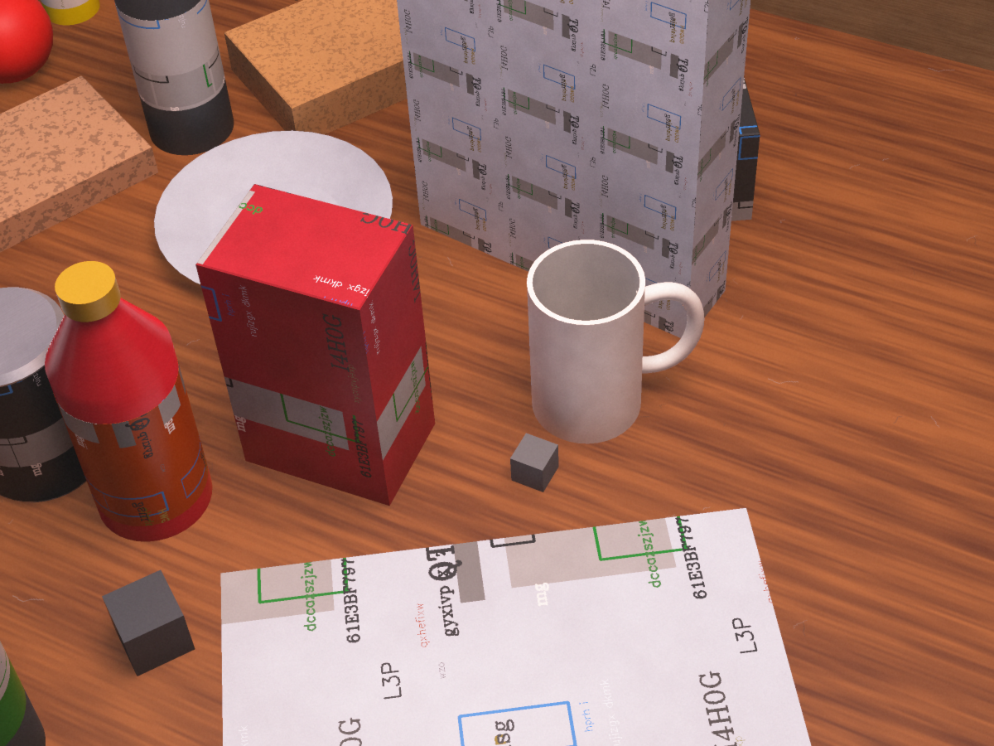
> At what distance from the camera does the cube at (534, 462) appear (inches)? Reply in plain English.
Roughly 36.9 inches from the viewpoint.
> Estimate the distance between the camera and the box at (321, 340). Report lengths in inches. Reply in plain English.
It's about 33.6 inches away.
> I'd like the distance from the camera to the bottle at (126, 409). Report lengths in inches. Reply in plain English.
The bottle at (126, 409) sits about 33.6 inches away.
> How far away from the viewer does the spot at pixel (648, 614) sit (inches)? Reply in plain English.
I'd estimate 35.1 inches.
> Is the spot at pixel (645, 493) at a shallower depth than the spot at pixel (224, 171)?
yes
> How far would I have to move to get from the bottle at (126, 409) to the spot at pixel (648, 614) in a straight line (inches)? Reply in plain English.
Roughly 11.7 inches.
